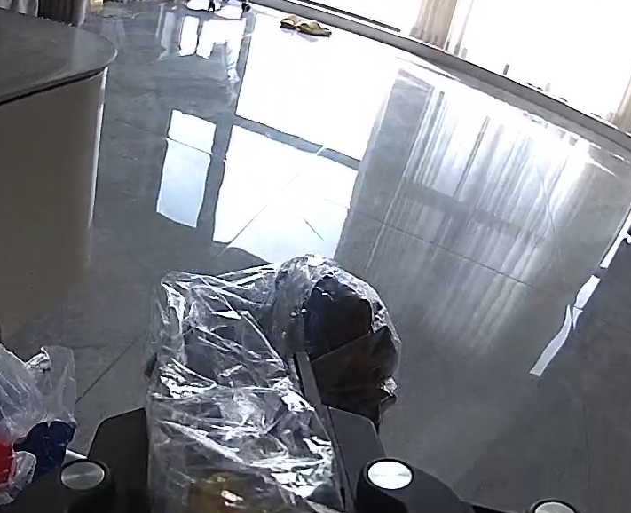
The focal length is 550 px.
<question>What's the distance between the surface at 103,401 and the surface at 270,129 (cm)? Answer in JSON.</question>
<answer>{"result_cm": 102.6}</answer>
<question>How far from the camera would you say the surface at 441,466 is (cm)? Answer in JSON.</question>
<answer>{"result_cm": 63.9}</answer>
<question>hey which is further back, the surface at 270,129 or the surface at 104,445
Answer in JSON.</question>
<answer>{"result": "surface at 270,129"}</answer>
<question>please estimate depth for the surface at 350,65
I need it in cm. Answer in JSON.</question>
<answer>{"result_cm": 242.1}</answer>
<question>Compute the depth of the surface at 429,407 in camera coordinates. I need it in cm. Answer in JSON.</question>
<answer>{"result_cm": 72.6}</answer>
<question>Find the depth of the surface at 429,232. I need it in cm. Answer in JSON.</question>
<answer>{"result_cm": 119.1}</answer>
